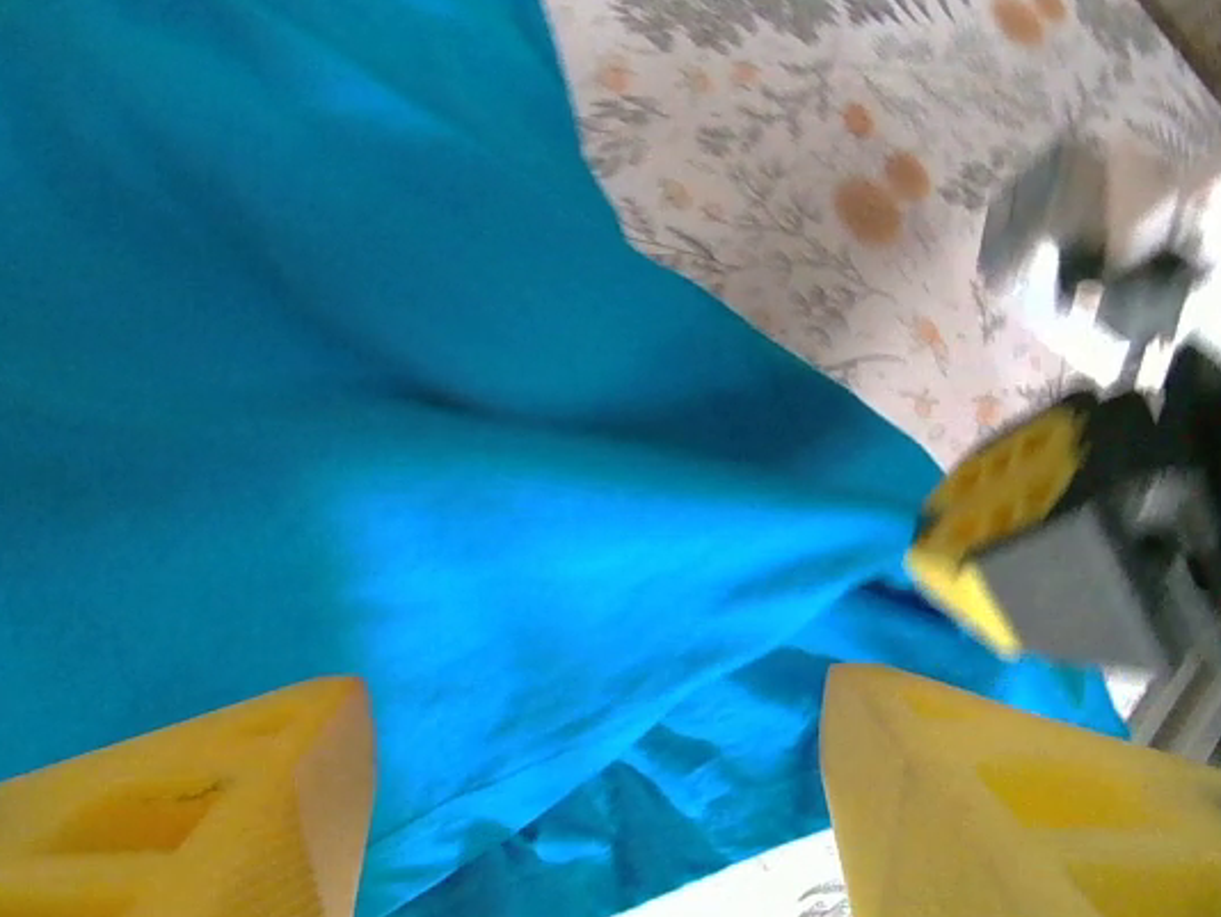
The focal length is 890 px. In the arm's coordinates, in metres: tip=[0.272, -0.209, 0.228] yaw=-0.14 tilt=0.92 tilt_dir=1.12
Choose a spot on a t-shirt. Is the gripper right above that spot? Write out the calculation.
T-shirt: pixel (298, 300)
Spot straight below the gripper: (343, 756)
Offset right in the picture ≈ -0.031 m
Offset up in the picture ≈ 0.136 m
Picture right, in the arm's axes = (cos(yaw), sin(yaw)) = (cos(-0.14), sin(-0.14)) = (0.990, -0.140)
Picture up, in the arm's axes = (-sin(yaw), cos(yaw)) = (0.140, 0.990)
Move = offset right * picture right + offset up * picture up = -0.031 * (0.990, -0.140) + 0.136 * (0.140, 0.990) = (-0.012, 0.139) m
New position = tip + move = (0.272, -0.209) + (-0.012, 0.139) = (0.260, -0.070) m
Length of the move = sqrt((-0.012)^2 + 0.139^2) = 0.140 m
Lined up (within 0.02 m)? 0.140 >= 0.02, so no
